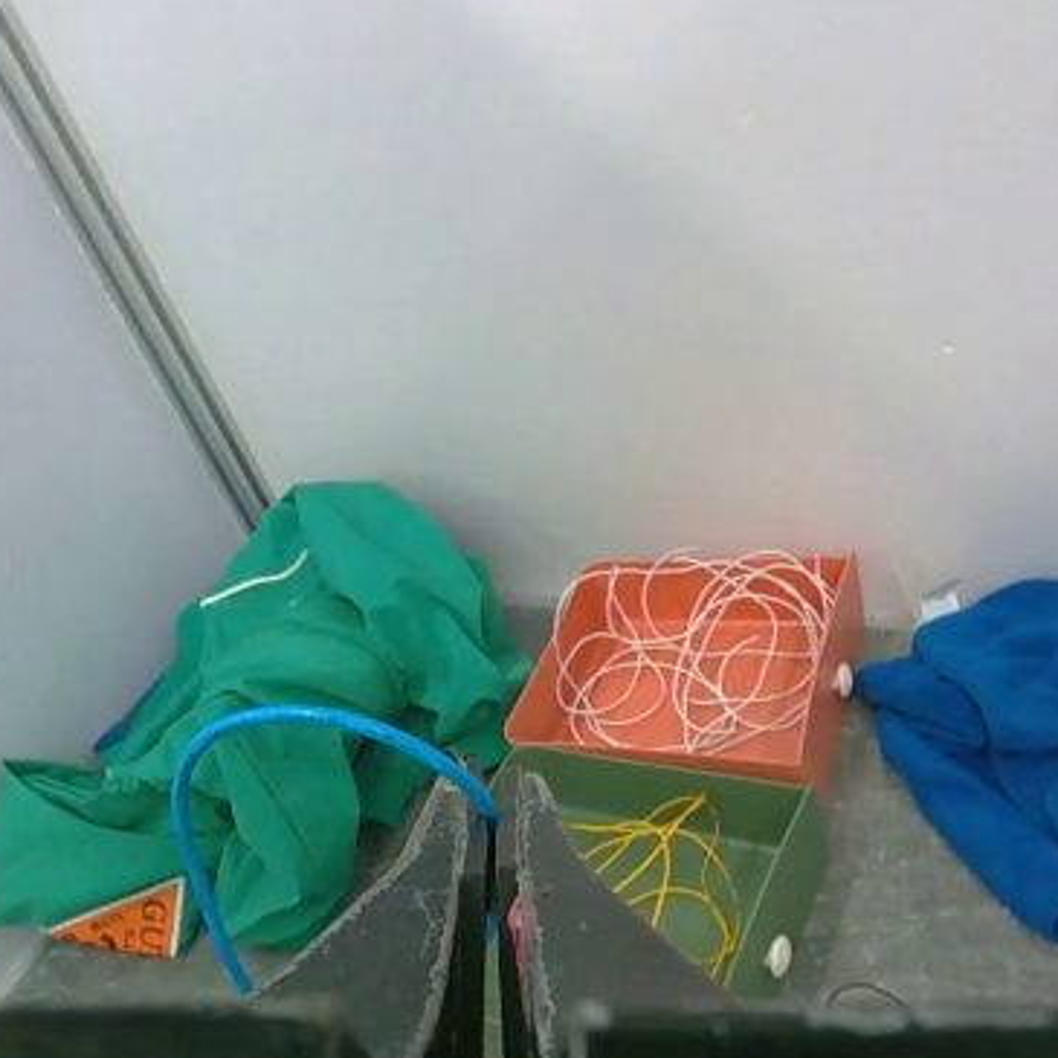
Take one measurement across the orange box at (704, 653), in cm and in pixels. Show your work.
Physical size ≈ 20.2 cm
Endpoints: (558, 631), (848, 675)
Apparent size = √((848 − 558)² + (675 − 631)²) = 293 px
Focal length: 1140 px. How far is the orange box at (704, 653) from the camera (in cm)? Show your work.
Distance = focal length × physical size / apparent size = 1140 × 20.2 / 293 = 78.6 cm
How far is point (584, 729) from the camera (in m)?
0.792
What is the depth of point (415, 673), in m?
0.771
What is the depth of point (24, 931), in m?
0.823
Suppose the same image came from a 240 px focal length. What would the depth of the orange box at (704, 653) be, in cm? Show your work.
Distance = focal length × physical size / apparent size = 240 × 20.2 / 293 = 16.5 cm
